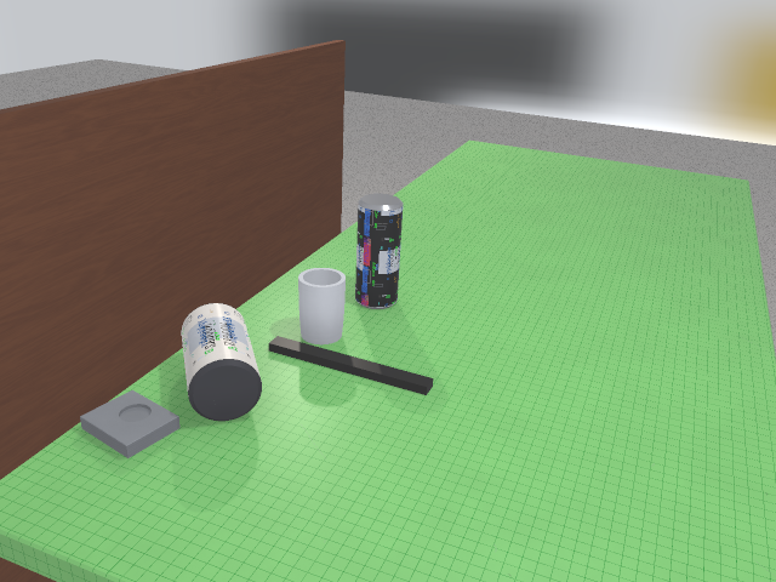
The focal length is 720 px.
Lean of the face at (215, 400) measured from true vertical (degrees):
0
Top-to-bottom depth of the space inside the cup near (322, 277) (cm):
6
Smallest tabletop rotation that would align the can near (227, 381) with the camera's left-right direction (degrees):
73
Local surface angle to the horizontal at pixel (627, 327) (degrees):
0
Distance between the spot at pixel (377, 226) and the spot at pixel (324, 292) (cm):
11
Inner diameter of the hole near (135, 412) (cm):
3
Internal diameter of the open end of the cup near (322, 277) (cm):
4
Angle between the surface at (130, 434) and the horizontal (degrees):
1
